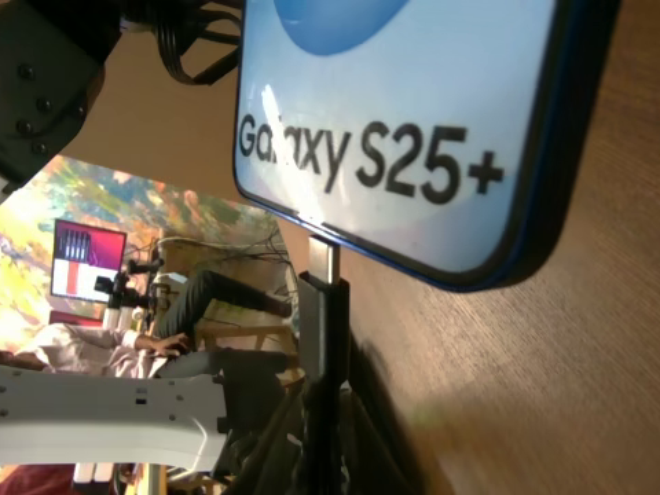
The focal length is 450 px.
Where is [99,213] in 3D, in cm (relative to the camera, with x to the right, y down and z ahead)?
(-120.0, -17.5, 229.7)

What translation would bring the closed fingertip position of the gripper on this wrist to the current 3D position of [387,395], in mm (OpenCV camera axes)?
(59, 115, 356)

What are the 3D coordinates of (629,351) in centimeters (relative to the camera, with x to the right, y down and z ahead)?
(17.4, 6.0, 25.9)

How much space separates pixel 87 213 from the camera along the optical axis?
2.28 metres

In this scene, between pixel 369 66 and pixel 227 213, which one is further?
pixel 227 213

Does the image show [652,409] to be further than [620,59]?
No

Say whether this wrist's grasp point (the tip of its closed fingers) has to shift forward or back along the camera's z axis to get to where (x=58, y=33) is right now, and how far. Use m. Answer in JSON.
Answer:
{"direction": "forward", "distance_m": 0.081}

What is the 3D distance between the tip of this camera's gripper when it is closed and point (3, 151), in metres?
0.19

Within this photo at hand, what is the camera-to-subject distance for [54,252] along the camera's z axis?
218.8 centimetres

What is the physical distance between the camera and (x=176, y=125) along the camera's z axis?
0.72 m

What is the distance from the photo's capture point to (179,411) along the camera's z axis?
0.34 meters

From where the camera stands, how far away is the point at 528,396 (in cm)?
31.1

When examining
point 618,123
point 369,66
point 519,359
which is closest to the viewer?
point 369,66

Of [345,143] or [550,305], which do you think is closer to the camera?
[345,143]

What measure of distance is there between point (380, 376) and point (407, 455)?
0.08 metres

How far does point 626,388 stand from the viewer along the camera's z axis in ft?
0.84

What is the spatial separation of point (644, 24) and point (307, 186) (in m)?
0.32

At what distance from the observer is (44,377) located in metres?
0.32

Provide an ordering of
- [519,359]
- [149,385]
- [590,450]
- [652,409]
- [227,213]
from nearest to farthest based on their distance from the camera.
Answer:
[652,409], [590,450], [519,359], [149,385], [227,213]

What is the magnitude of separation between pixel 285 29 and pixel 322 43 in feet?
0.04

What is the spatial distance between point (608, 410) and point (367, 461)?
0.869ft

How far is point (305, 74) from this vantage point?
2.98 inches

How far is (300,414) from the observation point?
0.08 metres

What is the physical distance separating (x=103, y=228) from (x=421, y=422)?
7.278ft

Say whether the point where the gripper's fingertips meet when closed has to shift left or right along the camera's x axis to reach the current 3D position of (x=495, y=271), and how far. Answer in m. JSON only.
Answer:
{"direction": "right", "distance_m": 0.019}

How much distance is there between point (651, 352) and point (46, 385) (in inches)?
15.47

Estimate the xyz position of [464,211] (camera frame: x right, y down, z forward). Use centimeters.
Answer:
(1.5, -0.4, 5.0)
